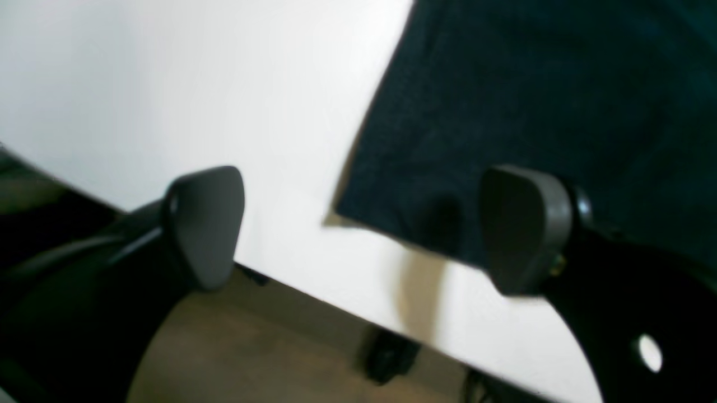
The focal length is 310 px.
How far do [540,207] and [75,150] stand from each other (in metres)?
0.163

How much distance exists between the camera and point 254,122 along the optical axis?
122mm

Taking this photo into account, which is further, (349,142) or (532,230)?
(349,142)

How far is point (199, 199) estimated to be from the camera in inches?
2.81

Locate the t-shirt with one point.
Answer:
(549, 101)

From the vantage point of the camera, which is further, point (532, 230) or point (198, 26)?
point (198, 26)

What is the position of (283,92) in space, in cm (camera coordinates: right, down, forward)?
(-3.2, -4.4, 12.0)

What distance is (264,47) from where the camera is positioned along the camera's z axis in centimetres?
11.7

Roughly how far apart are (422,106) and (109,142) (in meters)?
0.127

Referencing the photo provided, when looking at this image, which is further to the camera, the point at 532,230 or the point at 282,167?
the point at 282,167

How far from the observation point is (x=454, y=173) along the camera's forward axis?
13.1 cm

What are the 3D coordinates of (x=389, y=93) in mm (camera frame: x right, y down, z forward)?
(10, -45, 123)

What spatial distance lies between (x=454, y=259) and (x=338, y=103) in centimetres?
8.3

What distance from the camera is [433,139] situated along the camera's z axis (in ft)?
0.427

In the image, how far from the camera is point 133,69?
11.5 centimetres

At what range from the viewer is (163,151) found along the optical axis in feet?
0.399

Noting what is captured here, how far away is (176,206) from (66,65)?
0.342 feet

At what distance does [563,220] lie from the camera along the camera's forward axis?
2.48 inches
